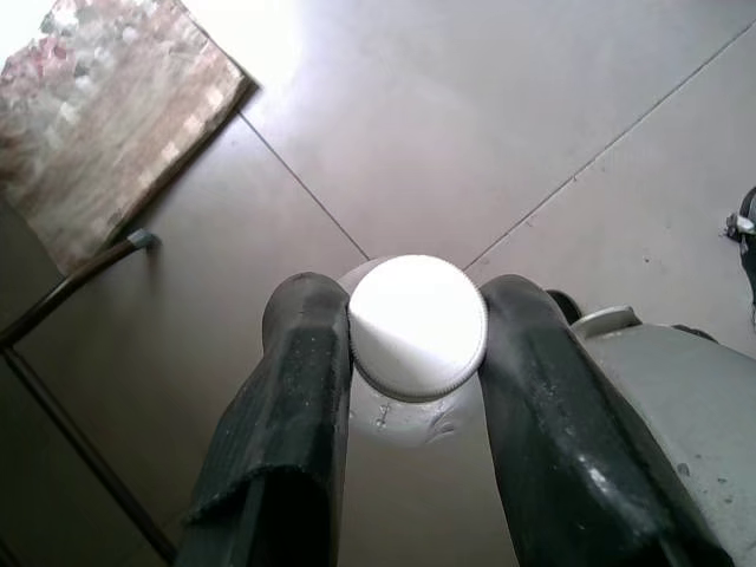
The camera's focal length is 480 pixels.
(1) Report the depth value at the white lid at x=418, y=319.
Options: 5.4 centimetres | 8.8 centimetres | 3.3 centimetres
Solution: 8.8 centimetres
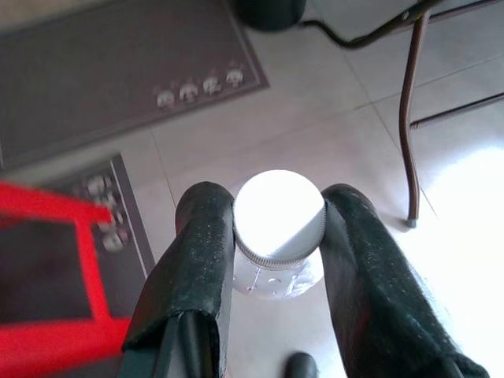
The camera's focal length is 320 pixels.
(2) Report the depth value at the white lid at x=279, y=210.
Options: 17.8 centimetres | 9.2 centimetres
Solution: 9.2 centimetres
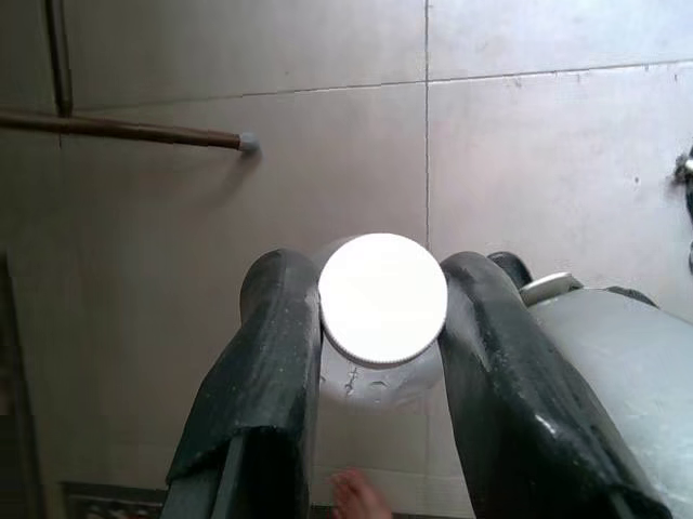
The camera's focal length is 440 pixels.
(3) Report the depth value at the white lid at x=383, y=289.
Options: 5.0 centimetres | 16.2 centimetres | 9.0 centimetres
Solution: 9.0 centimetres
